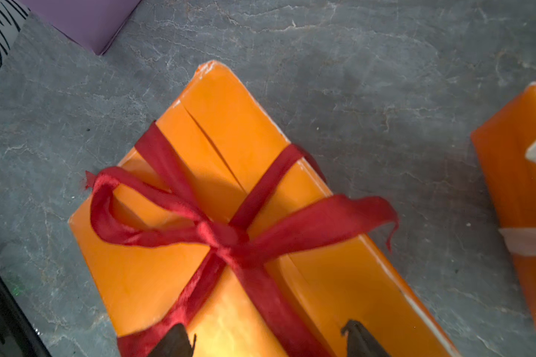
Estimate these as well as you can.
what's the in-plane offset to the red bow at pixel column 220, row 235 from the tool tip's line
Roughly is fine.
left: 1 in, up: 1 in
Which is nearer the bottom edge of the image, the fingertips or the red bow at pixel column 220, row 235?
the fingertips
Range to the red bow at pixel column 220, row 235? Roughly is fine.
5 in
